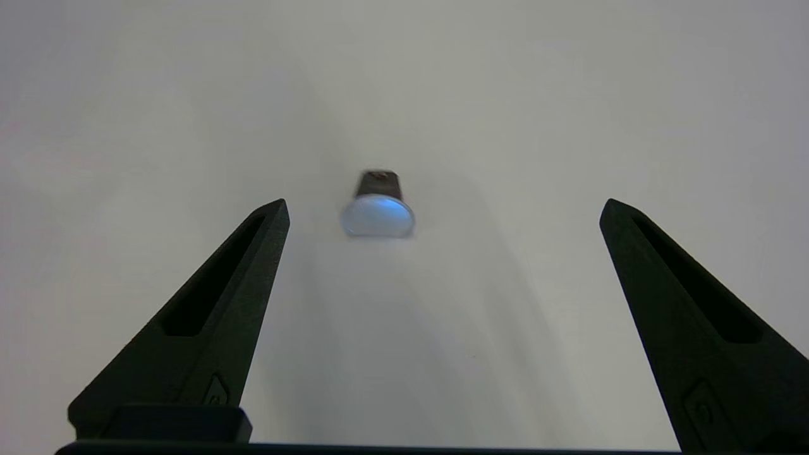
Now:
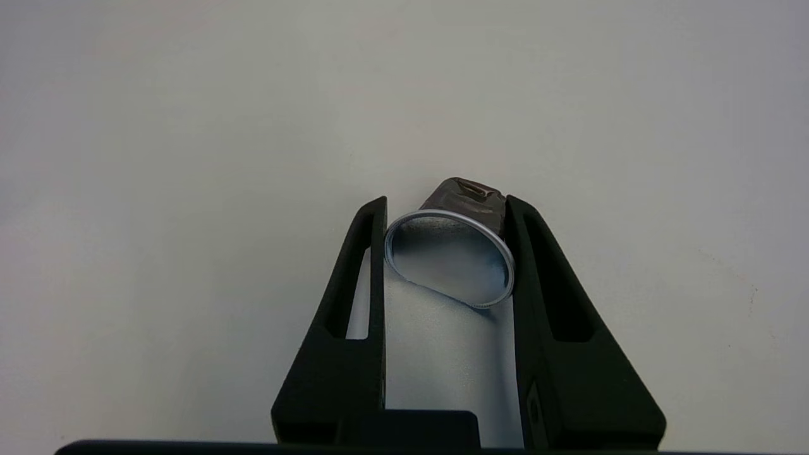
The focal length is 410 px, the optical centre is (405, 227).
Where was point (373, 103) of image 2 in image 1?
[324, 106]
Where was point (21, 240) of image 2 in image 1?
[124, 208]
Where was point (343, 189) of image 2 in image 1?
[306, 168]
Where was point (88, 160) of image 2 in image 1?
[150, 156]
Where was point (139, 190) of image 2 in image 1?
[184, 175]
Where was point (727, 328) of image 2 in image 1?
[528, 244]
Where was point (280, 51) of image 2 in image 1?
[261, 67]
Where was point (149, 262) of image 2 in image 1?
[197, 218]
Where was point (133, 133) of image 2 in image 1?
[174, 136]
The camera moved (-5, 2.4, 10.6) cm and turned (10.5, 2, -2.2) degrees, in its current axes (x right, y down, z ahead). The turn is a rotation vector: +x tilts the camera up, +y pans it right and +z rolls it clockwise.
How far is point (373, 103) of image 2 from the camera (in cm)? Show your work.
Same point in image 1: (324, 106)
Lens distortion: small
Corrected for the turn = (324, 106) rotated by (-10.5, -2, 2.2) degrees = (315, 181)
Shift in y = 181 - 103 = 78 px
Pixels from centre = 181 - 227 = -46 px
Depth = (focal length · move down - pixels from centre · move ahead) / shift = (410 · 2.4 - (-46) · 10.6) / 78 = (984 - (-487.6)) / 78 = 1471.6 / 78 = 18.9 cm
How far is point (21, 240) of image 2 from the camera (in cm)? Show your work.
Same point in image 1: (124, 208)
Lens distortion: small
Corrected for the turn = (124, 208) rotated by (-10.5, -2, 2.2) degrees = (100, 272)
Shift in x = 100 - 21 = 79 px
Pixels from centre = 100 - 405 = -305 px
Depth = (focal length · move right - pixels from centre · move ahead) / shift = (410 · (-5) - (-305) · 10.6) / 79 = (-2050 - (-3233)) / 79 = 1183 / 79 = 15.0 cm
